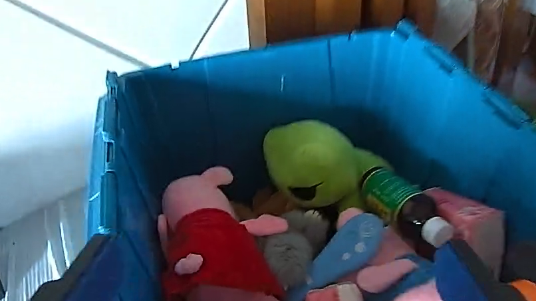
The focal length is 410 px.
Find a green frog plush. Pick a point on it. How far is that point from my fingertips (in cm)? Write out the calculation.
Where the fingertips would meet: pixel (274, 231), depth ~ 13.1 cm
Green frog plush: pixel (311, 160), depth ~ 45.8 cm
Ahead = object depth - fingertip depth = 45.8 - 13.1 = 32.7 cm
Right of the fingertips ~ 4.2 cm
Down from the fingertips ~ 0.5 cm
Distance = sqrt(ahead**2 + right**2 + down**2) = sqrt(32.7**2 + 4.2**2 + 0.5**2) = 33.0 cm
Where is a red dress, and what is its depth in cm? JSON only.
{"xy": [211, 235], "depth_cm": 36.4}
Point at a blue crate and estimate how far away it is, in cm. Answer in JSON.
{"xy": [403, 100], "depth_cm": 53.5}
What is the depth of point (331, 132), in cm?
48.5
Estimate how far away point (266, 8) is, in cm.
66.7
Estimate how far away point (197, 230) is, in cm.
36.8
